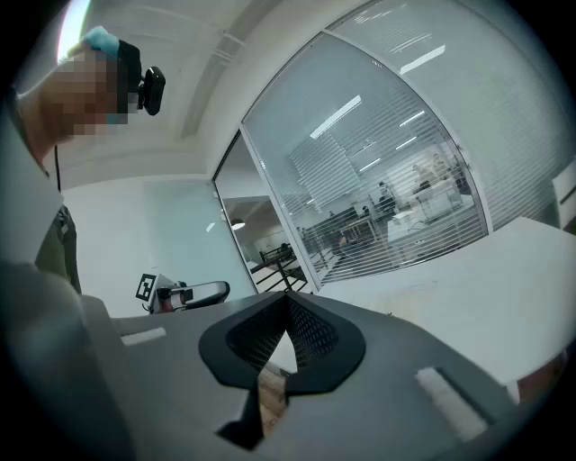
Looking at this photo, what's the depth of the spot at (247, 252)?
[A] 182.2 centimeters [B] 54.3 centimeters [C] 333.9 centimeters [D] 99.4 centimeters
C

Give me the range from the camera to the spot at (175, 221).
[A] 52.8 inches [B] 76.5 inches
A

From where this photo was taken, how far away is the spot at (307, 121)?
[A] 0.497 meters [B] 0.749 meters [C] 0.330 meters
B

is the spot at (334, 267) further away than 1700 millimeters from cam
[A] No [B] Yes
A

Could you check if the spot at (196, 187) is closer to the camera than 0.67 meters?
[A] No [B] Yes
A

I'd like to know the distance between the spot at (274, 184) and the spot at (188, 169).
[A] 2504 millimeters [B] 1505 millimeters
B

